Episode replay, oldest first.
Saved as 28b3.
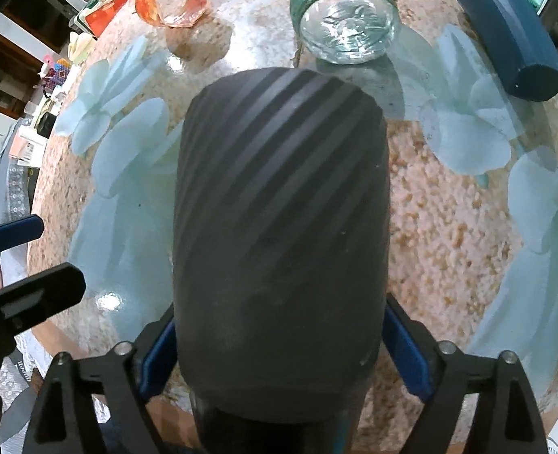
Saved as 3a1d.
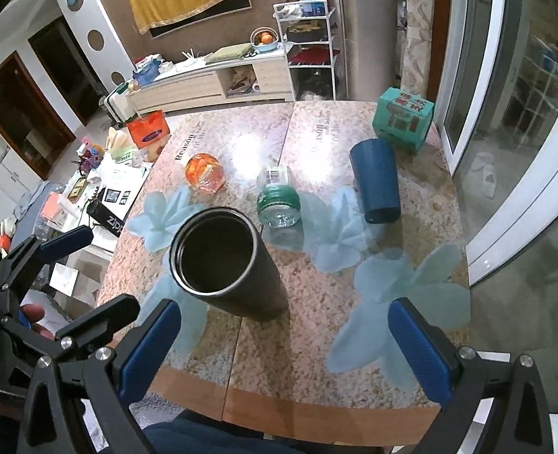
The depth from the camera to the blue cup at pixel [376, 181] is 33.2 centimetres.
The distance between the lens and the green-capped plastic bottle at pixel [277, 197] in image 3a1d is 34.8 centimetres.
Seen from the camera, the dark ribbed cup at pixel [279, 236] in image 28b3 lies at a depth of 6.9 centimetres.
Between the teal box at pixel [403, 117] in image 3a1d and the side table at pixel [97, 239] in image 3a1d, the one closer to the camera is the teal box.
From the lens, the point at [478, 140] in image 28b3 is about 13.3 centimetres away.
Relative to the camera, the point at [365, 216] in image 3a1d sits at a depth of 34.3 centimetres.
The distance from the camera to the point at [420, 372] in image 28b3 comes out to 6.7 centimetres.
